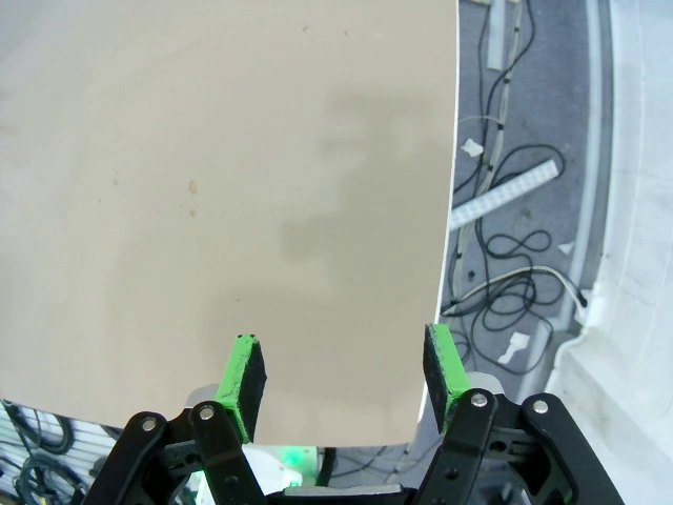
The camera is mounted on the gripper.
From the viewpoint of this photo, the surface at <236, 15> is 26.6 cm away.
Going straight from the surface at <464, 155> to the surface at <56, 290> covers 119.3 cm.
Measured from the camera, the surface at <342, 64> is 28.4 cm away.
